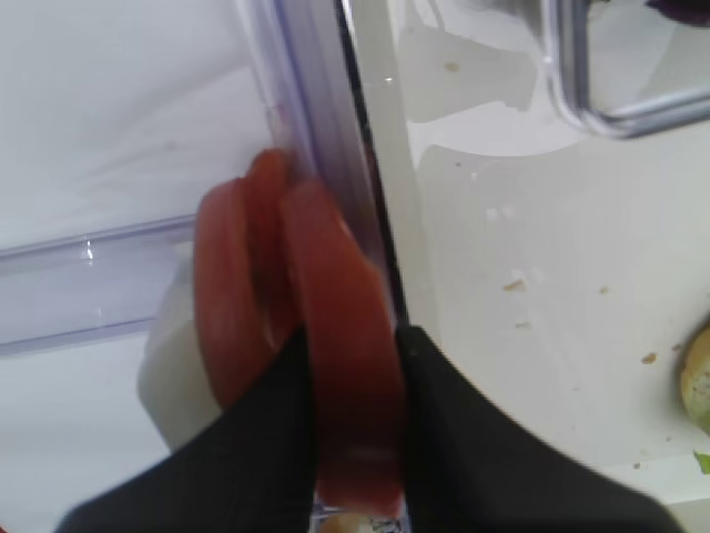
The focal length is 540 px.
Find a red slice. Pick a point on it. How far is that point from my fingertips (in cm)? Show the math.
Where the fingertips would meet: pixel (360, 365), depth ~ 12.1 cm
Red slice: pixel (358, 383), depth ~ 9.2 cm
Forward = object depth - fingertip depth = 9.2 - 12.1 = -2.9 cm
Right of the fingertips ~ -0.1 cm
Down from the fingertips ~ -0.4 cm
Distance = sqrt(forward**2 + right**2 + down**2) = sqrt((-2.9)**2 + (-0.1)**2 + (-0.4)**2) = 2.9 cm
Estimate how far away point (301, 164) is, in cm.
13.8
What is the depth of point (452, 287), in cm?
15.9
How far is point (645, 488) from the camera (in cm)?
21.5
